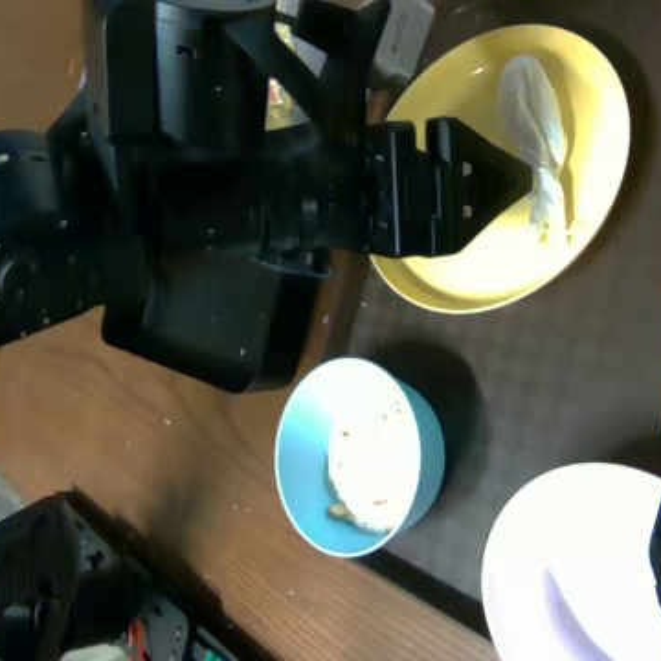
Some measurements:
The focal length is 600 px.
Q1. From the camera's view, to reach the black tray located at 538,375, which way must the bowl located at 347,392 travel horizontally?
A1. right

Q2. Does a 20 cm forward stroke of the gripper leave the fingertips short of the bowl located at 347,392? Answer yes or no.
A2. Yes.

